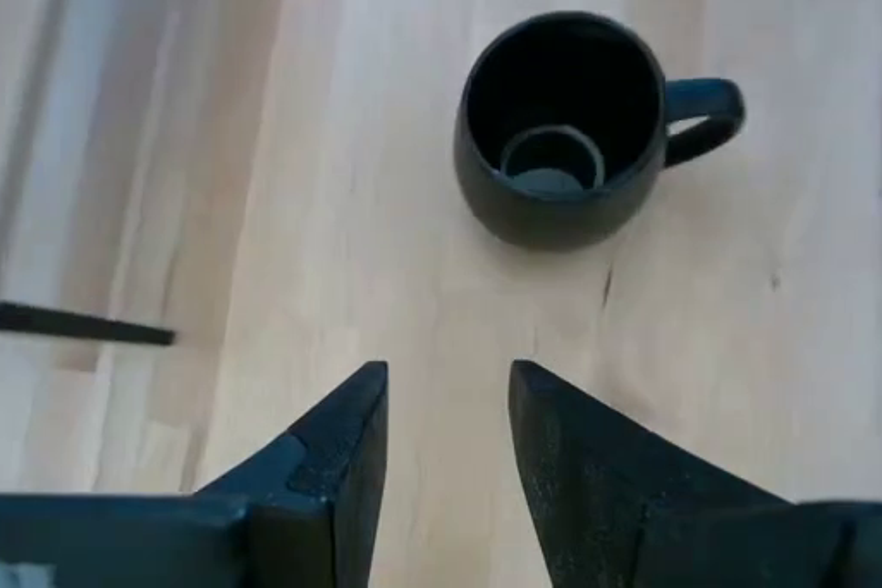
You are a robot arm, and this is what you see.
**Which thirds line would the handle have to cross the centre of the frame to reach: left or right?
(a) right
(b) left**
(b) left

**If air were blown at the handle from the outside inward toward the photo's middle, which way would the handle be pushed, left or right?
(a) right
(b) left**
(b) left

